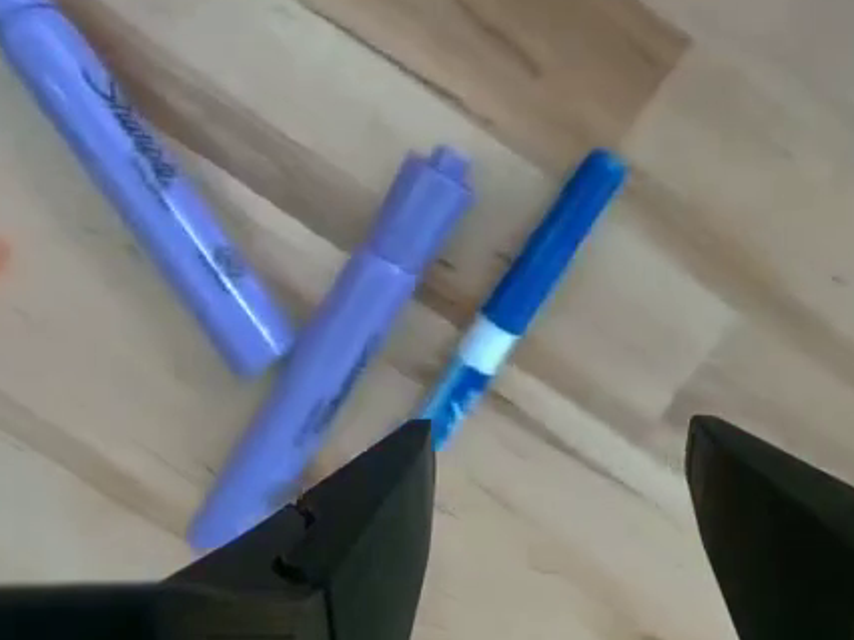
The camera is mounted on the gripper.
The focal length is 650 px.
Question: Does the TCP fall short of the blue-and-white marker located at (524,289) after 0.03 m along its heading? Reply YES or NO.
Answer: YES

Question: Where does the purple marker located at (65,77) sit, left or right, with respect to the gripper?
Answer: Left!

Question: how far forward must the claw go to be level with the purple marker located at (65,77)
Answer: That'd be 0.060 m.

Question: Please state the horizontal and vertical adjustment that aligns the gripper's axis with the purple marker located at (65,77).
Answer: Go 0.112 m to the left and 0.058 m up.

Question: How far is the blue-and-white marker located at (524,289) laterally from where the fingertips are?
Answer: Maybe 0.007 m to the left.

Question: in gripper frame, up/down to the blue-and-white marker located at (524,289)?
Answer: Around 0.009 m up, I think.

